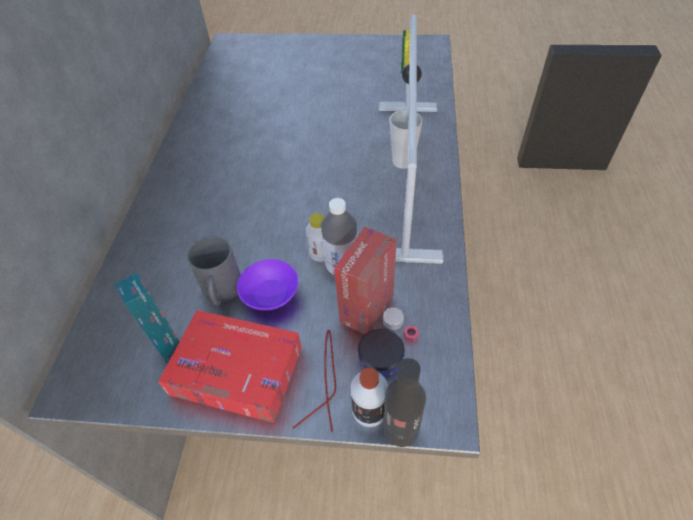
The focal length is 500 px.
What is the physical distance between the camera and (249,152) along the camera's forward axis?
1312mm

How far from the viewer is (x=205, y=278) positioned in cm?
95.9

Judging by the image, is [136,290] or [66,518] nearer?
[136,290]

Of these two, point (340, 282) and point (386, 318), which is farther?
point (386, 318)

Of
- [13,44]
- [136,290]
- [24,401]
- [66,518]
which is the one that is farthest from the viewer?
[66,518]

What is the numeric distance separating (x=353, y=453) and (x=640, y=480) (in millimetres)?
893

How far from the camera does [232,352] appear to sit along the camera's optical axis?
2.913 feet

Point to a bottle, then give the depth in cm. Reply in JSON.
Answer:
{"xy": [404, 405], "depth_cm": 71.0}

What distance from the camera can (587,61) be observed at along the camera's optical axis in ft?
6.53

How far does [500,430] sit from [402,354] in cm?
95.8

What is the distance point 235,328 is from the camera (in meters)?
0.92

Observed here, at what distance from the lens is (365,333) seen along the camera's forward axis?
3.142 feet

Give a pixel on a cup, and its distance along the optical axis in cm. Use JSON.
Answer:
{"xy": [402, 136], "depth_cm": 98.7}

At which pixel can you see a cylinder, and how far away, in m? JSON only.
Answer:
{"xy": [392, 318], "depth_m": 0.959}

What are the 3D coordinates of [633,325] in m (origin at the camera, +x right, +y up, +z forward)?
(1.082, -0.246, 1.887)

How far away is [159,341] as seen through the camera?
35.12 inches

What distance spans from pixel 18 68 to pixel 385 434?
0.89 meters

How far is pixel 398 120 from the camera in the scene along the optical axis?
102.4 centimetres

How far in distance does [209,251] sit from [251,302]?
0.14m

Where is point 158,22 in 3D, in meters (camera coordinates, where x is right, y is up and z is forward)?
(-0.512, 0.646, 1.361)
